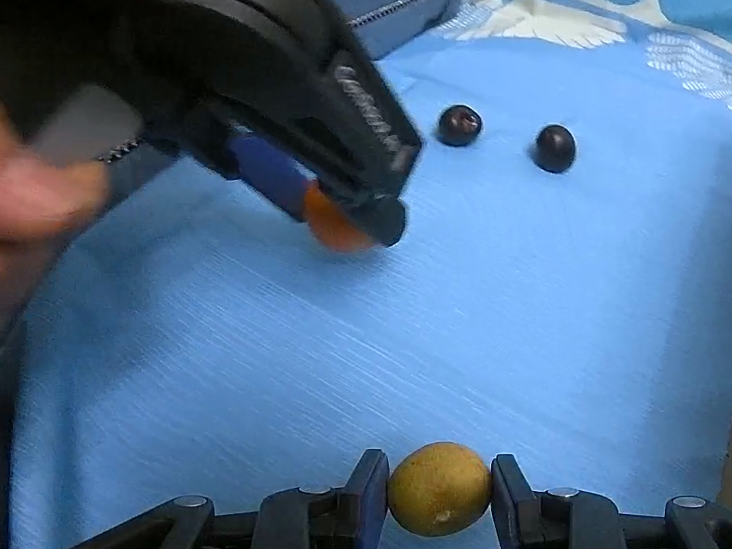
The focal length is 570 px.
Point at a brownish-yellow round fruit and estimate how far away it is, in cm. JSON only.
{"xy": [439, 489], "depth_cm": 13.2}
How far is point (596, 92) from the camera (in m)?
0.393
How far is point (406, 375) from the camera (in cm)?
22.5
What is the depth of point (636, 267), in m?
0.282
